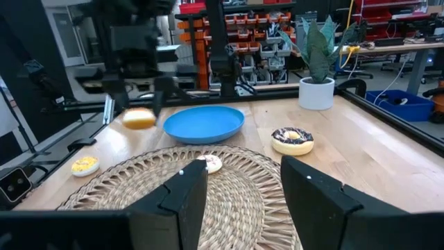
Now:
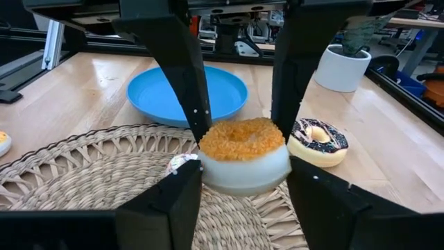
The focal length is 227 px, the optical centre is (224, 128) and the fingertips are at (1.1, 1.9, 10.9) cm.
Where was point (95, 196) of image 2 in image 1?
[154, 182]
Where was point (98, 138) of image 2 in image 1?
[149, 156]
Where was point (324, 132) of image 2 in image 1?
[296, 133]
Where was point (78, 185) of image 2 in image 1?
[143, 178]
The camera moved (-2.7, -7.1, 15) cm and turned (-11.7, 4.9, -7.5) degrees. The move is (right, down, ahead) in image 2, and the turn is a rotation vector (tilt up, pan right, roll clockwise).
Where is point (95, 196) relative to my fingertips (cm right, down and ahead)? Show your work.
Same point in image 1: (154, 182)
Lens distortion: small
Without the rotation = (154, 182) rotated by (11.7, -4.9, 7.5) degrees = (130, 125)
Disparity in y = 125 - 196 = -71 px
Pixels from centre = 125 - 128 = -3 px
Depth = (focal length * move down - pixels from centre * move ahead) / disparity = (227 * (-7.1) - (-3) * 15) / (-71) = (-1611.7 - (-45)) / (-71) = -1566.7 / (-71) = 22.1 cm
Right of the camera ~ -12.8 cm
Down from the camera ~ 6.6 cm
Offset = (right, down, depth) - fingertips = (-12.8, 6.6, 22.1) - (1.1, 1.9, 10.9) = (-13.9, 4.7, 11.2) cm
Is that point where the fingertips would close? no
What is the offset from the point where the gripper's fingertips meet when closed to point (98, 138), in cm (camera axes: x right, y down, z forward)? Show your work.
Same point in image 1: (149, 156)
Lens distortion: small
Without the rotation = (149, 156) rotated by (11.7, -4.9, 7.5) degrees = (127, 98)
Disparity in y = 98 - 138 = -40 px
Pixels from centre = 98 - 128 = -30 px
Depth = (focal length * move down - pixels from centre * move ahead) / disparity = (227 * (-7.1) - (-30) * 15) / (-40) = (-1611.7 - (-450)) / (-40) = -1161.7 / (-40) = 29.0 cm
Right of the camera = (x - centre x) * depth / focal length = (98 - 224) * 29.0 / 227 = -16.1 cm
Down from the camera = (y - centre y) * depth / focal length = (138 - 128) * 29.0 / 227 = 1.3 cm
Offset = (right, down, depth) - fingertips = (-16.1, 1.3, 29.0) - (1.1, 1.9, 10.9) = (-17.2, -0.6, 18.1) cm
Is that point where the fingertips would close? no
